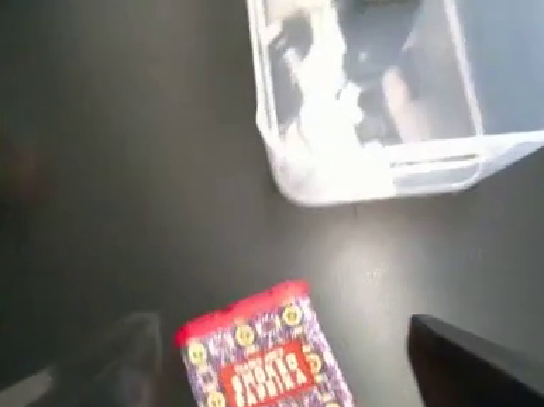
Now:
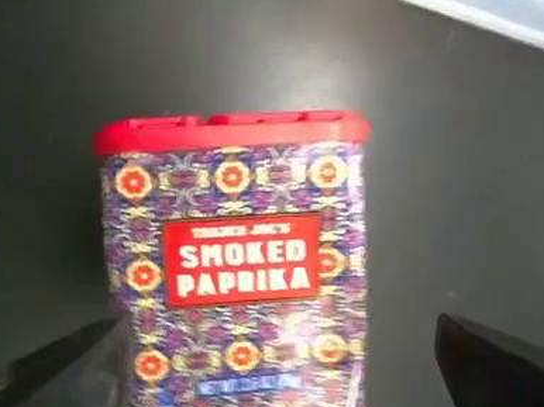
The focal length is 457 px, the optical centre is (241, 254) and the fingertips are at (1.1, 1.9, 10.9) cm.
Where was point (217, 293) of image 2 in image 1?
[258, 399]
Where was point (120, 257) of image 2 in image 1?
[202, 396]
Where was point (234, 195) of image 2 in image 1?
[249, 343]
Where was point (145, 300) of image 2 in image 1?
out of view
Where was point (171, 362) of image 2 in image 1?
out of view
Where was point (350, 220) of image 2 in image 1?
[314, 335]
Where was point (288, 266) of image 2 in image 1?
[291, 372]
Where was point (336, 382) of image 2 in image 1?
out of view
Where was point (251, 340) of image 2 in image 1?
out of view
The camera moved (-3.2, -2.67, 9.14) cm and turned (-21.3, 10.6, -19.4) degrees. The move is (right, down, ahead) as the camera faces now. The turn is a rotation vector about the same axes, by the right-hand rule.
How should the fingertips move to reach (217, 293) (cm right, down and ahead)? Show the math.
In image 1: (258, 399)
Lens distortion: small
With the camera's turn undone = (258, 399) rotated by (21.3, -10.6, 19.4) degrees = (155, 211)
Shift in y = 211 - 293 = -82 px
Pixels from centre = 211 - 254 = -43 px
Depth = (focal length * move down - pixels from centre * move ahead) / shift = (457 * (-2.67) - (-43) * 9.14) / (-82) = (-1220.19 - (-393.02)) / (-82) = -827.17 / (-82) = 10.1 cm
Right of the camera = (x - centre x) * depth / focal length = (217 - 241) * 10.1 / 457 = -0.5 cm
Down from the camera = (y - centre y) * depth / focal length = (293 - 254) * 10.1 / 457 = 0.9 cm
Offset = (right, down, depth) - fingertips = (-0.5, 0.9, 10.1) - (1.1, 1.9, 10.9) = (-1.6, -1.0, -0.8) cm
Between the fingers? maybe
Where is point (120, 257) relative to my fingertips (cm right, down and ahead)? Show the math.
In image 1: (202, 396)
Lens distortion: small
With the camera's turn undone = (202, 396) rotated by (21.3, -10.6, 19.4) degrees = (101, 191)
Shift in y = 191 - 257 = -66 px
Pixels from centre = 191 - 254 = -63 px
Depth = (focal length * move down - pixels from centre * move ahead) / shift = (457 * (-2.67) - (-63) * 9.14) / (-66) = (-1220.19 - (-575.82)) / (-66) = -644.37 / (-66) = 9.8 cm
Right of the camera = (x - centre x) * depth / focal length = (120 - 241) * 9.8 / 457 = -2.6 cm
Down from the camera = (y - centre y) * depth / focal length = (257 - 254) * 9.8 / 457 = 0.1 cm
Offset = (right, down, depth) - fingertips = (-2.6, 0.1, 9.8) - (1.1, 1.9, 10.9) = (-3.7, -1.8, -1.1) cm
Between the fingers? no
